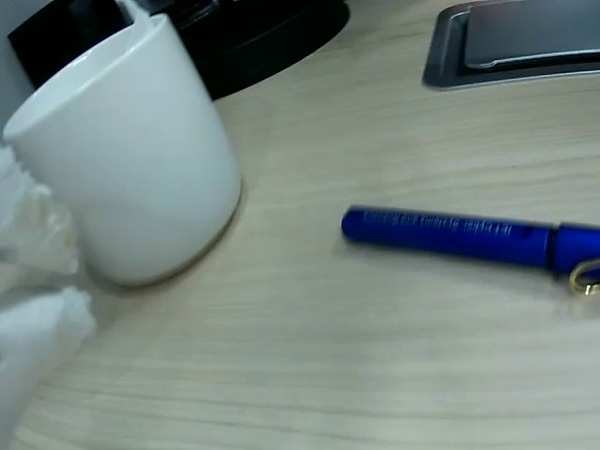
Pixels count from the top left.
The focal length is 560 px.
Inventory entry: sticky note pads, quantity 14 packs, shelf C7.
Question: How far from the camera would you say the pen at pixel [459, 233] is? Use a full sentence.
Answer: Along the camera's viewing axis, the pen at pixel [459, 233] is 15.5 cm out.

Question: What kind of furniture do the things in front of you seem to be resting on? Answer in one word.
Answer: Desk

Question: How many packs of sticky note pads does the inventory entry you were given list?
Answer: The entry lists 14 packs of sticky note pads.

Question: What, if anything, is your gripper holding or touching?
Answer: Possibly touching the white mug

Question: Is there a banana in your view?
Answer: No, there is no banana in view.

Question: depth check: the mug at pixel [132, 154] beyond the surface at [267, 116]? Return a boolean.
Answer: False

